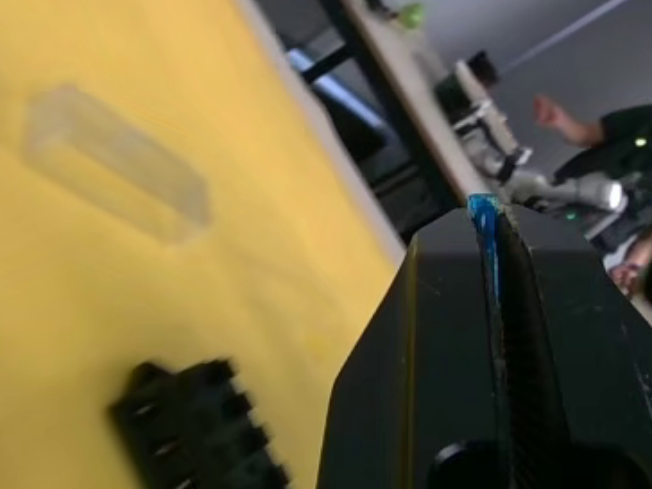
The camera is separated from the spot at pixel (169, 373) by 27 centimetres.
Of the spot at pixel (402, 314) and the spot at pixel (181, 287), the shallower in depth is the spot at pixel (402, 314).
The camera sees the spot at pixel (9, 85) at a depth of 30 centimetres.
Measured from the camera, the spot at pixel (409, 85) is 143 centimetres away.
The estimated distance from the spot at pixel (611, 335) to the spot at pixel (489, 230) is 3 centimetres.
